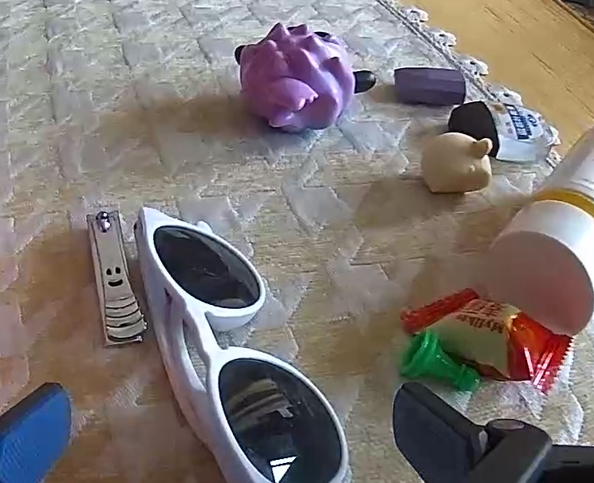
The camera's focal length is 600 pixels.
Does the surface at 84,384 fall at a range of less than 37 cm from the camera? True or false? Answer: True
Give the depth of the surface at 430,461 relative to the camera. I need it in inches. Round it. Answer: Estimated at 4 in.
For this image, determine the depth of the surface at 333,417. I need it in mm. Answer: 170 mm.
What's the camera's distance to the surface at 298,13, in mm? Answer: 369 mm, roughly.
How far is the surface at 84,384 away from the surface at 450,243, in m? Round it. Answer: Close to 0.15 m.
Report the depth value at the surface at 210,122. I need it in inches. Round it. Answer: I'd say 11 in.
